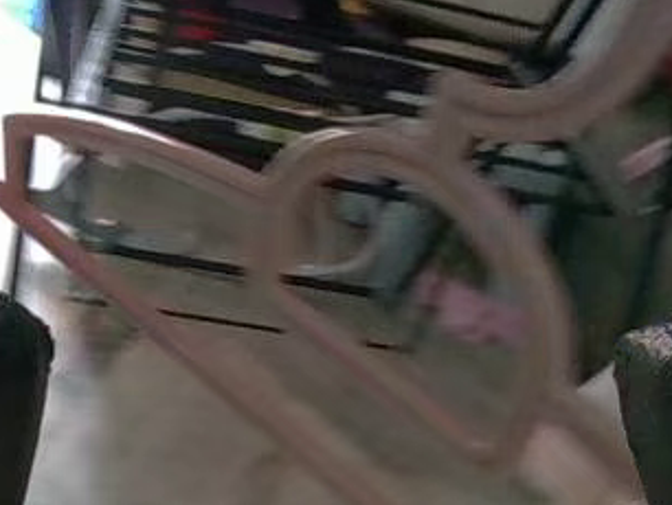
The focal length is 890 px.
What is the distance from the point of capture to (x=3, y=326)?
89 millimetres

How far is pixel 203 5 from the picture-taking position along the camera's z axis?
3.367 ft

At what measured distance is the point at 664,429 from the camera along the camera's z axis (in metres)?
0.094

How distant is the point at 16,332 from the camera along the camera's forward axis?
0.091 metres
